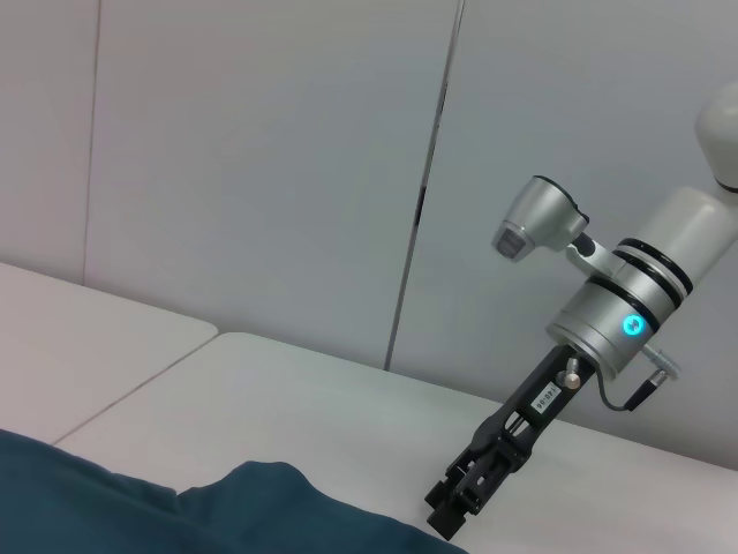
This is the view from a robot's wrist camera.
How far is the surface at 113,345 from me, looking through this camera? 71.6cm.
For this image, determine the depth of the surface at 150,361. 69.3cm.
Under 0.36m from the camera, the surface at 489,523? No.
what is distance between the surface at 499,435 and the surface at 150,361 37.4cm.
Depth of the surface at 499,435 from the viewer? 47.1cm.
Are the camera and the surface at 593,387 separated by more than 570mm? Yes.
